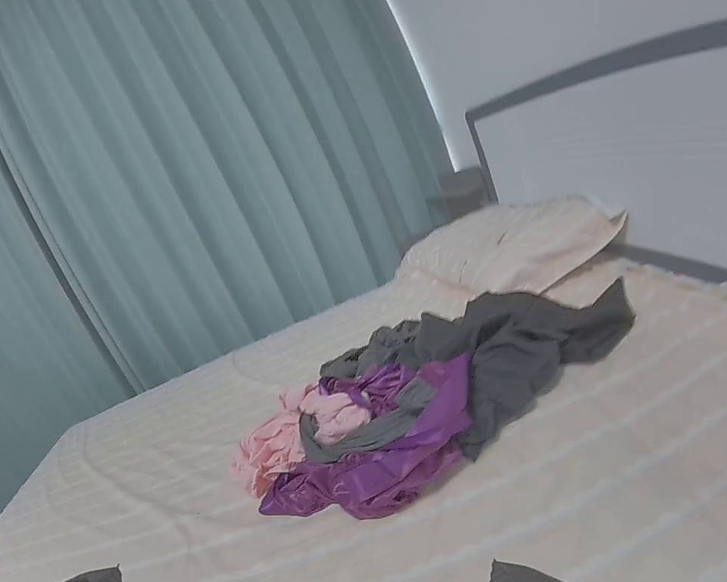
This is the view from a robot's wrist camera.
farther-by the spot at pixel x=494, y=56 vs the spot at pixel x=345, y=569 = 30.3 inches
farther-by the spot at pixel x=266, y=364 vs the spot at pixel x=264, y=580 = 28.8 inches
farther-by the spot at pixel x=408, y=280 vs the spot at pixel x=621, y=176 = 20.2 inches
